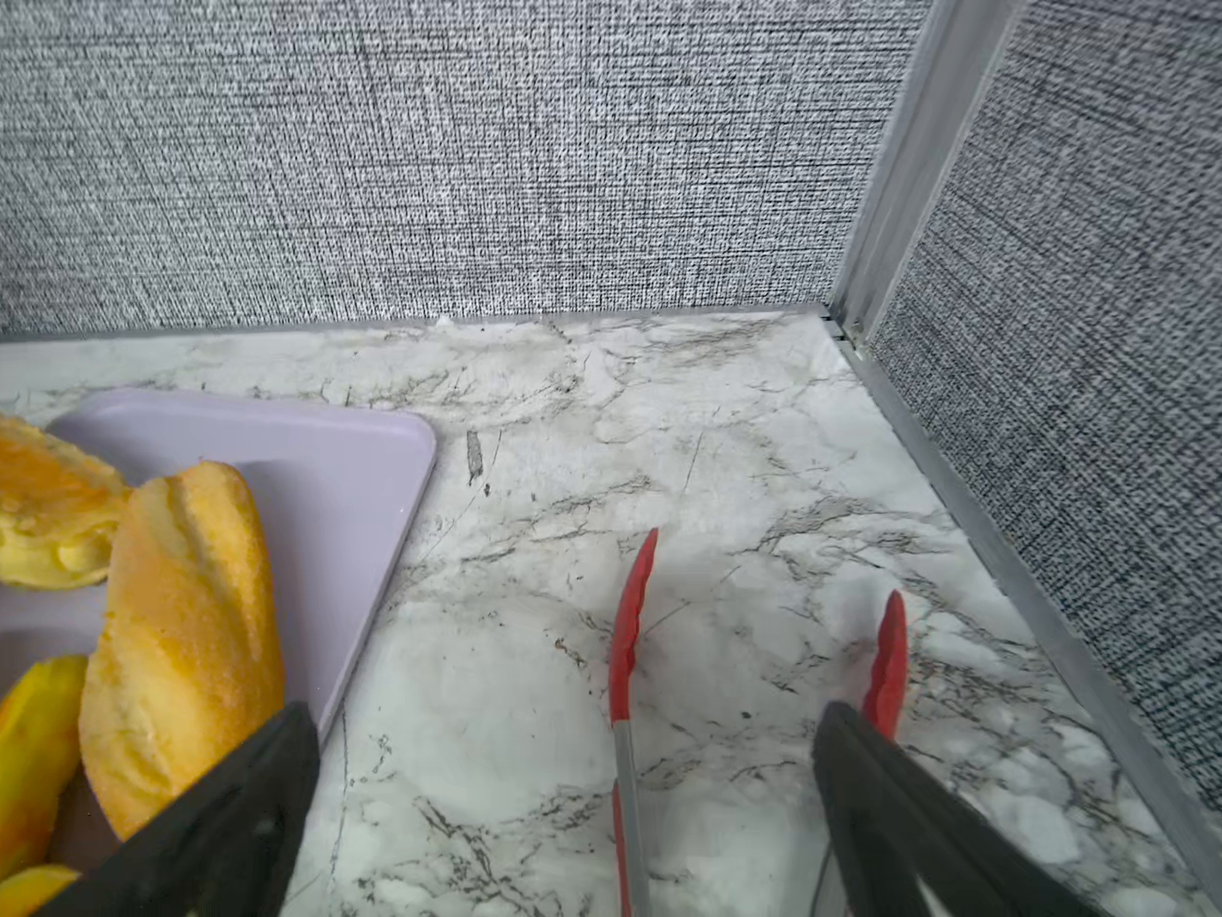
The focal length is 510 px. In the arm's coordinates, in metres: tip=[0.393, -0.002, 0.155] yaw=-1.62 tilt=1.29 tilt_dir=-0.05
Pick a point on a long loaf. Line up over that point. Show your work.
Long loaf: pixel (189, 635)
Spot straight below the gripper: (567, 886)
Offset right in the picture ≈ -0.150 m
Offset up in the picture ≈ 0.068 m
Picture right, in the arm's axes = (cos(yaw), sin(yaw)) = (cos(-1.62), sin(-1.62)) = (-0.049, -0.999)
Picture up, in the arm's axes = (-sin(yaw), cos(yaw)) = (0.999, -0.049)
Move = offset right × picture right + offset up × picture up = -0.150 × (-0.049, -0.999) + 0.068 × (0.999, -0.049) = (0.075, 0.147) m
Goal = tip + move = (0.393, -0.002) + (0.075, 0.147) = (0.468, 0.145) m
Distance to move = √(0.075² + 0.147²) = 0.165 m
Already lined up (within 0.02 m)? 0.165 ≥ 0.02, so no
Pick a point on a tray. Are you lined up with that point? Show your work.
Tray: pixel (299, 476)
Spot straight below the gripper: (567, 886)
Offset right in the picture ≈ -0.169 m
Offset up in the picture ≈ 0.194 m
Picture right, in the arm's axes = (cos(yaw), sin(yaw)) = (cos(-1.62), sin(-1.62)) = (-0.049, -0.999)
Picture up, in the arm's axes = (-sin(yaw), cos(yaw)) = (0.999, -0.049)
Move = offset right × picture right + offset up × picture up = -0.169 × (-0.049, -0.999) + 0.194 × (0.999, -0.049) = (0.202, 0.159) m
Goal = tip + move = (0.393, -0.002) + (0.202, 0.159) = (0.595, 0.157) m
Distance to move = √(0.202² + 0.159²) = 0.257 m
Lined up (within 0.02 m)? 0.257 ≥ 0.02, so no
